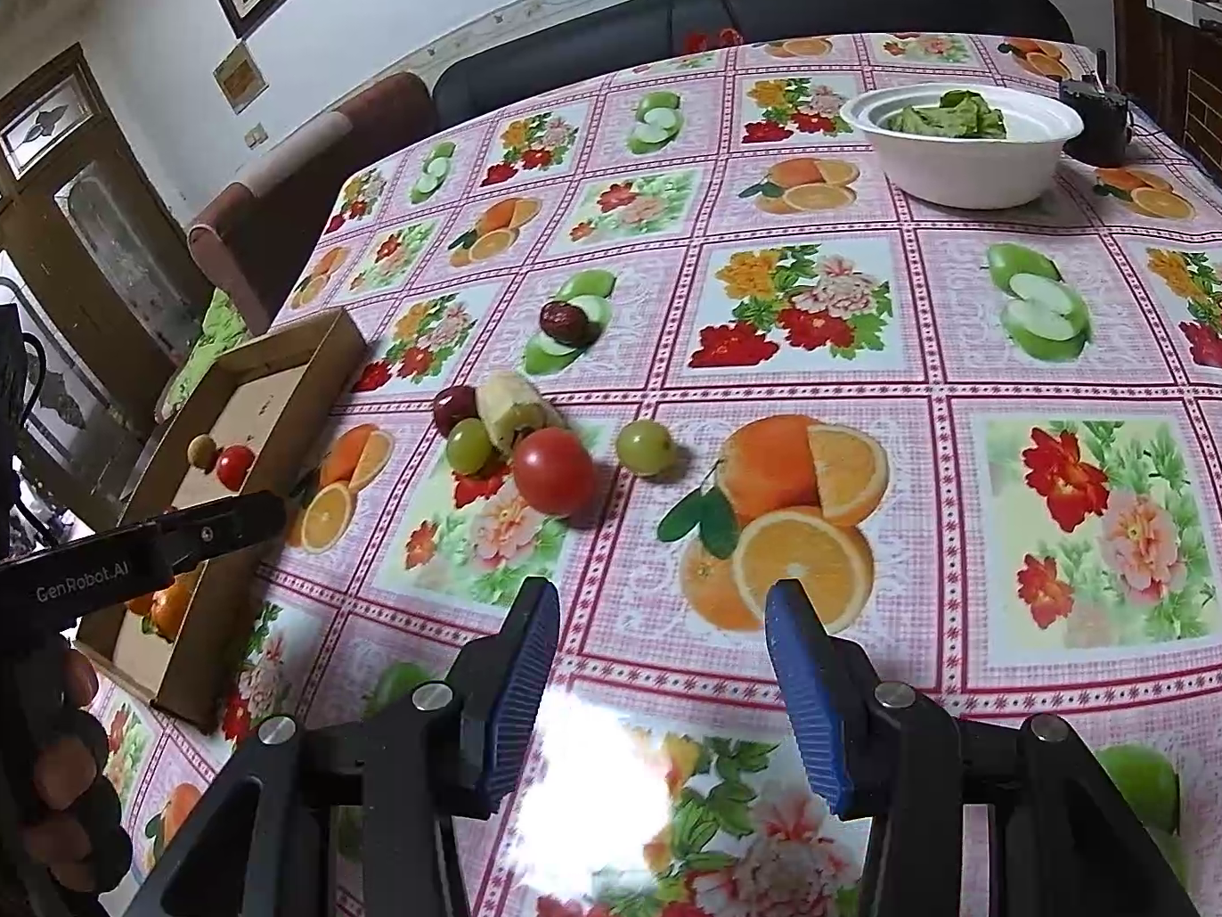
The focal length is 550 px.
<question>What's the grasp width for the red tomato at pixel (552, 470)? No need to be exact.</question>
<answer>30 millimeters</answer>
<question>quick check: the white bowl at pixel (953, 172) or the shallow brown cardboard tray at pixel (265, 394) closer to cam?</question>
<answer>the white bowl</answer>
